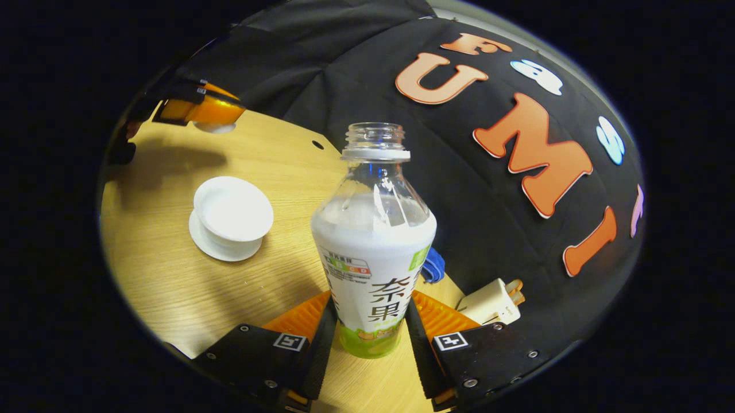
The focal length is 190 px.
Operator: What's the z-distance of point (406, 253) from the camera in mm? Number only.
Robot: 67
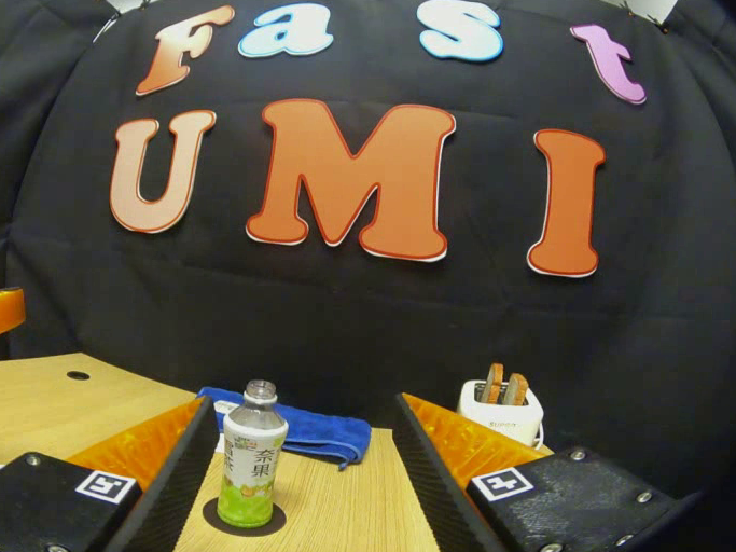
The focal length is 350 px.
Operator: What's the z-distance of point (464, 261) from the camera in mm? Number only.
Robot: 559
